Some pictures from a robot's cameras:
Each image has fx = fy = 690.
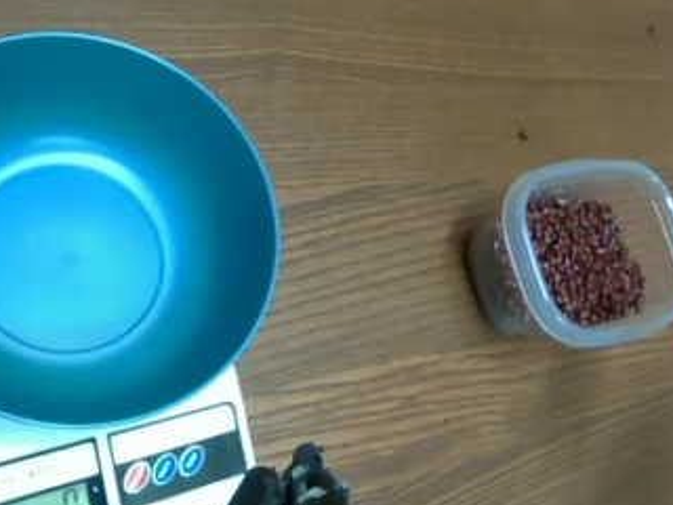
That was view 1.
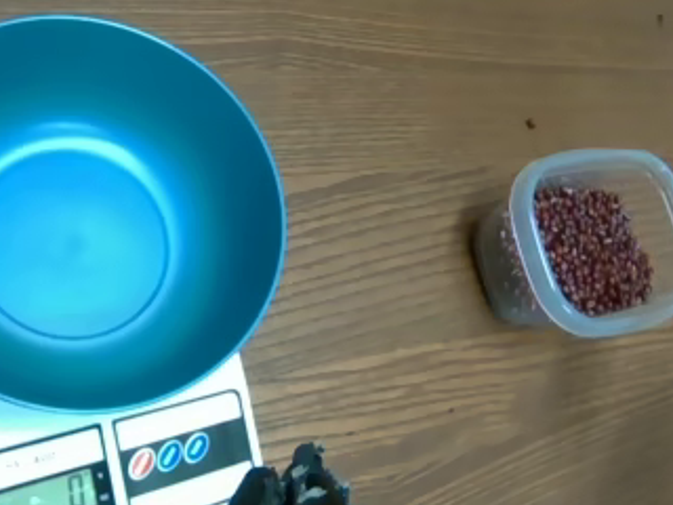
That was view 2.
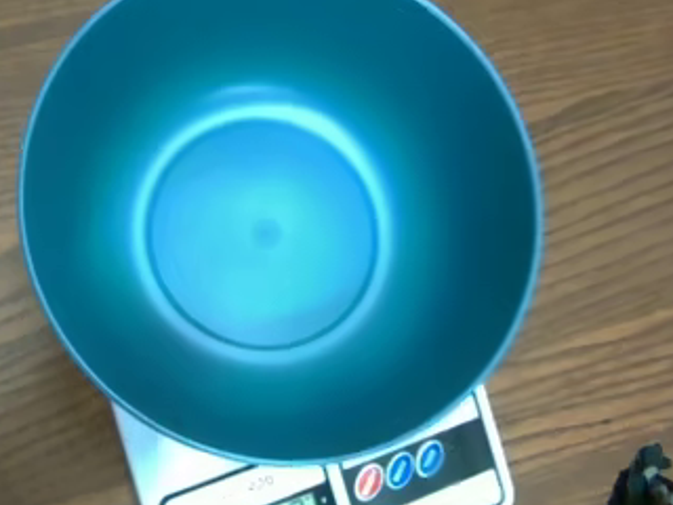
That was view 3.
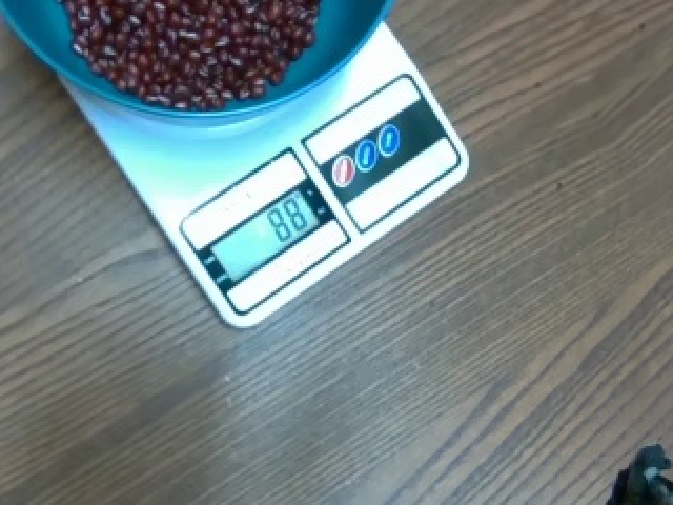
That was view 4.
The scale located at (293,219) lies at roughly thirty-four centimetres from the camera.
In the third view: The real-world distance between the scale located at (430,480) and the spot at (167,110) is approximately nineteen centimetres.
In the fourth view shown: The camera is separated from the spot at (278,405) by thirty-four centimetres.
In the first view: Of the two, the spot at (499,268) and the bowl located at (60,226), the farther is the spot at (499,268).
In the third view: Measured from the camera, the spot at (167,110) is twenty-six centimetres away.
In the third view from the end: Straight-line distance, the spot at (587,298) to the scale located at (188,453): twenty-eight centimetres.
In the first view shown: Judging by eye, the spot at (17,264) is thirty-one centimetres from the camera.
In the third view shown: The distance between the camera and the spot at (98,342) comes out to twenty-one centimetres.
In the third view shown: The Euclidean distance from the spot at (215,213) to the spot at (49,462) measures twelve centimetres.
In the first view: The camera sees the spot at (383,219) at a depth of forty-seven centimetres.
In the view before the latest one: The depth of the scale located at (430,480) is twenty-nine centimetres.
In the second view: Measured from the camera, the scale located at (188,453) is thirty-four centimetres away.
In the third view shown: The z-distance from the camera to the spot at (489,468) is thirty centimetres.
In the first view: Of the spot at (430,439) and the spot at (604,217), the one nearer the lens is the spot at (430,439).
